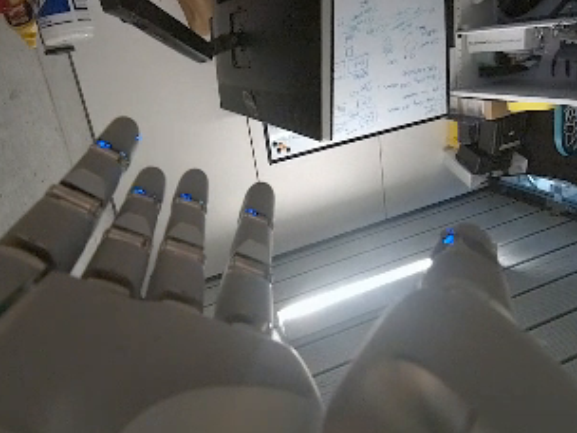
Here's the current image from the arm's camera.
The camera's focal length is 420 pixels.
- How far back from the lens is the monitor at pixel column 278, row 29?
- 86.0 cm.
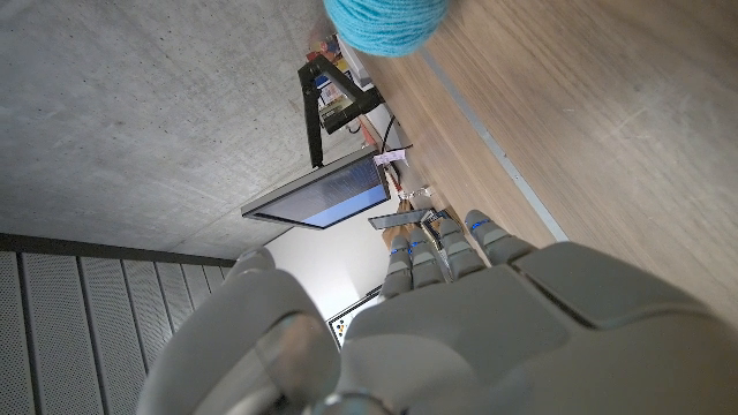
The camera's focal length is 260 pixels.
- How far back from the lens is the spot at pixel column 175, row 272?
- 177.4 cm.
